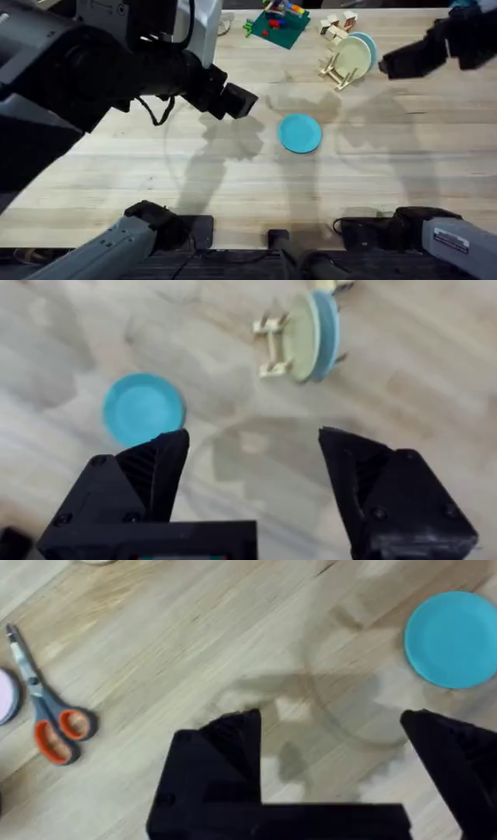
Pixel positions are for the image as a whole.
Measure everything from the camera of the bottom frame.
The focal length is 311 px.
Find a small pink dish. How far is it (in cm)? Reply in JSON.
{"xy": [3, 697], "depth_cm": 41.1}
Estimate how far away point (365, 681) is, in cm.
37.9
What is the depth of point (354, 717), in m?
0.378
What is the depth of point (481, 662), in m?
0.361
